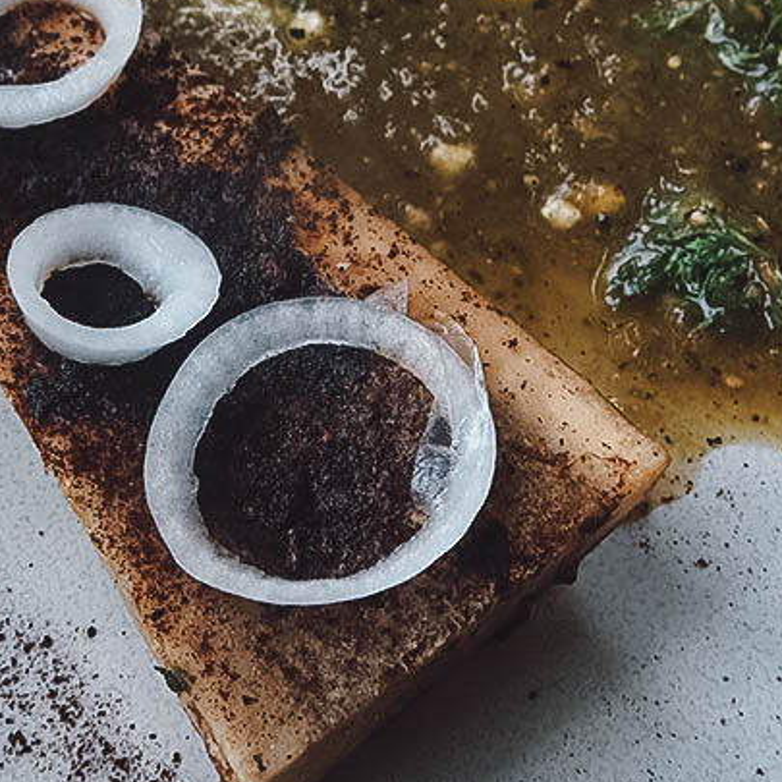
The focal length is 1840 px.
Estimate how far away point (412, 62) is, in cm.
21.4
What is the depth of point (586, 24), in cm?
22.0
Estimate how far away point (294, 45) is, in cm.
21.5
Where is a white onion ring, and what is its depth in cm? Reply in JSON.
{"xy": [431, 475], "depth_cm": 15.9}
